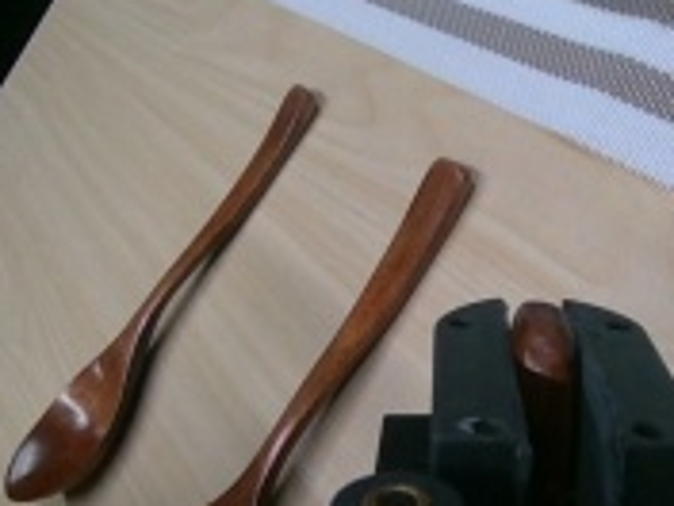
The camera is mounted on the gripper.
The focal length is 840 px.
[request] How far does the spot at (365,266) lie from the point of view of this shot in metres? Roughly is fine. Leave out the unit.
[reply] 0.26
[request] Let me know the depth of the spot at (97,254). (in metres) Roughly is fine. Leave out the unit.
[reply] 0.38
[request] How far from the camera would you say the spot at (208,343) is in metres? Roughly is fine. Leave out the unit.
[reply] 0.30
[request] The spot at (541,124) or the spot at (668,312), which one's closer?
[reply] spot at (668,312)
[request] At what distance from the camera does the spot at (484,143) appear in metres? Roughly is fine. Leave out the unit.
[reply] 0.24
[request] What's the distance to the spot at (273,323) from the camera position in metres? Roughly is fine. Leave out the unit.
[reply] 0.28
